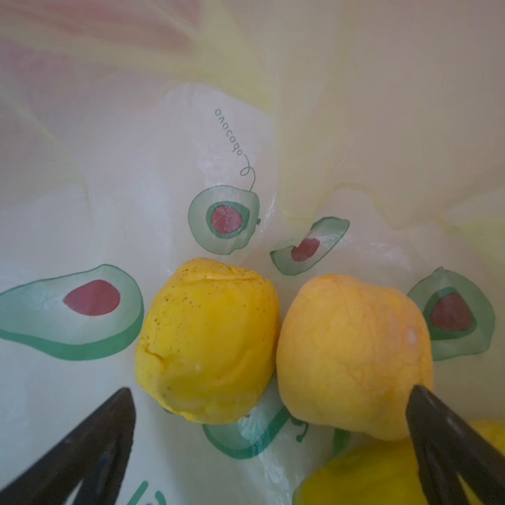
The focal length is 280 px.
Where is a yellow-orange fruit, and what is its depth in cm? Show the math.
Position in the image: (353, 356)
Edge pixels: (279, 337), (433, 374)
Size in the image = sqrt((433 - 279)^2 + (374 - 337)^2) = 158 px
Real size ≈ 6.1 cm
Distance = focal length * real size / size in the image = 280 * 6.1 / 158 = 10.8 cm
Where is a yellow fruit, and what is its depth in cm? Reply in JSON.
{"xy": [206, 340], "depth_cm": 11.5}
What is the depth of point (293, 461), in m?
0.14
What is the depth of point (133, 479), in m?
0.15
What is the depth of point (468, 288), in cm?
16.5
